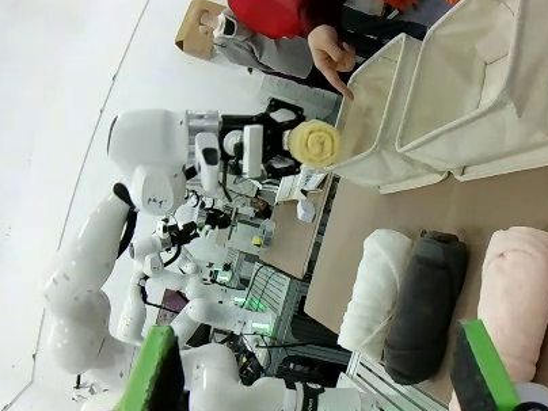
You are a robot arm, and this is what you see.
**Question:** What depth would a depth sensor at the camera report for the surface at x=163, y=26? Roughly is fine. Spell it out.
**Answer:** Four hundred fifty-eight centimetres

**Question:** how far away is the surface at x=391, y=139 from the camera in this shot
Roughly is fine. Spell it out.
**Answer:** Seventy-four centimetres

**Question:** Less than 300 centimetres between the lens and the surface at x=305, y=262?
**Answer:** Yes

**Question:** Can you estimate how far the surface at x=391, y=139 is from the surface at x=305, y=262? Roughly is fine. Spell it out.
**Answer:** One hundred thirty-four centimetres

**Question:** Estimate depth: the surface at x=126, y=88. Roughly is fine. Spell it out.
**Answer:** Four hundred fifty-three centimetres

